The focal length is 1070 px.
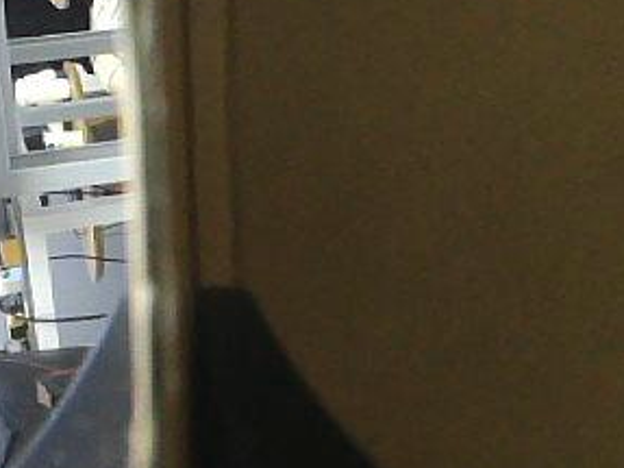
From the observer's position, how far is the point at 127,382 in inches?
3.77

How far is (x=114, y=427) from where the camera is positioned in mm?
89

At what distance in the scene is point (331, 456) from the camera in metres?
0.086

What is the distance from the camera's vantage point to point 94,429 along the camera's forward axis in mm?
88

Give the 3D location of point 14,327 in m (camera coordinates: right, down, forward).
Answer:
(-0.624, 0.199, 2.250)

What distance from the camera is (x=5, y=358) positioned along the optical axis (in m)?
1.662

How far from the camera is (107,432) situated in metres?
0.088

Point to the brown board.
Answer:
[531, 55]

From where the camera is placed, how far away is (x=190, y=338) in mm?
105

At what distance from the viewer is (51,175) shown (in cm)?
197.8

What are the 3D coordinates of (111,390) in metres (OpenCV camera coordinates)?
(-0.017, 0.014, 0.094)
